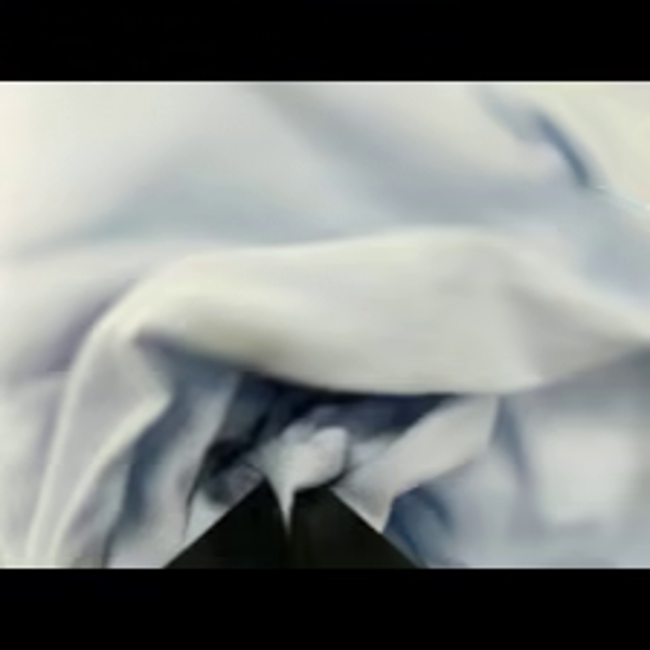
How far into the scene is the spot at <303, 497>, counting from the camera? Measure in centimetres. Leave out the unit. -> 16.9
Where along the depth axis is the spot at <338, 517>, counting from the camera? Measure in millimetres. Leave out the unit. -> 156
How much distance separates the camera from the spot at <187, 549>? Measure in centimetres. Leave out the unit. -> 13.6
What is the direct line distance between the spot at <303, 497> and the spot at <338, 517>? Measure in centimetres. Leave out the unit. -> 1.6
